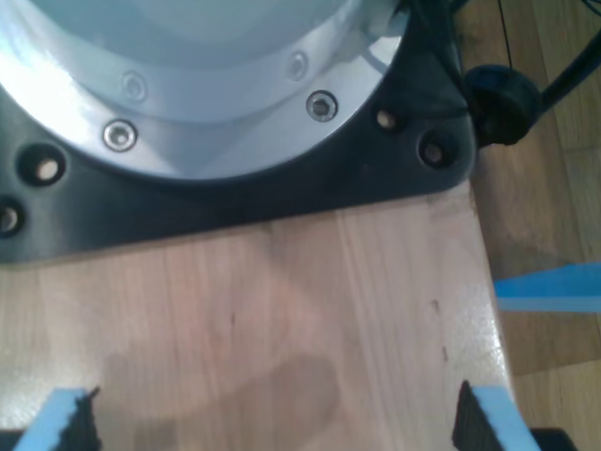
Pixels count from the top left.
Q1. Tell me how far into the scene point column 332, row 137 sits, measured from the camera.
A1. Roughly 17.2 cm

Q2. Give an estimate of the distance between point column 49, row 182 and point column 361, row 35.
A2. Roughly 9.7 cm

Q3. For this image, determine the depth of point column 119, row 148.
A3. Roughly 15.8 cm

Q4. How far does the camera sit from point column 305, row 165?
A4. Roughly 16.4 cm

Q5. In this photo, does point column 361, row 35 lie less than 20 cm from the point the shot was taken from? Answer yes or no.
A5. Yes

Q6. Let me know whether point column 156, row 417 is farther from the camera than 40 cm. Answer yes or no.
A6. No

